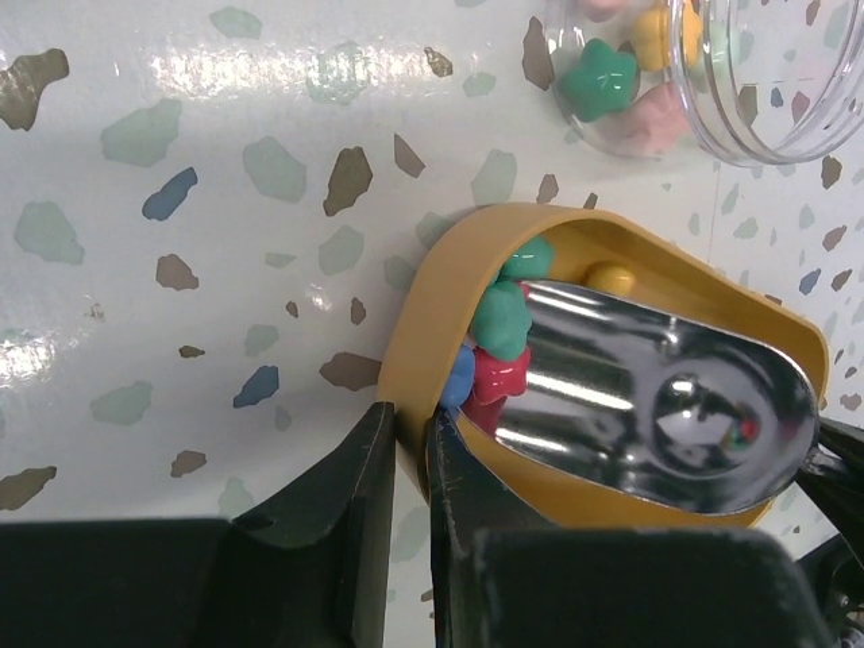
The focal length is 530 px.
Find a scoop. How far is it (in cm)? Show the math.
Location: (670, 411)
Endpoints: (646, 498), (700, 324)
Size in the image = √((700 − 646)² + (498 − 324)²) = 182 px
Real size ≈ 5.7 cm
Distance from the camera = focal length × real size / size in the image = 530 × 5.7 / 182 = 16.6 cm
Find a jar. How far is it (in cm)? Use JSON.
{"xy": [751, 81], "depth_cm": 21.4}
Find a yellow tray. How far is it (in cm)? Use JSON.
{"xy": [672, 282], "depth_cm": 20.1}
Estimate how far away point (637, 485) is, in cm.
16.6
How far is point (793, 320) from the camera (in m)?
0.200
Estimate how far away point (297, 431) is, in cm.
16.4
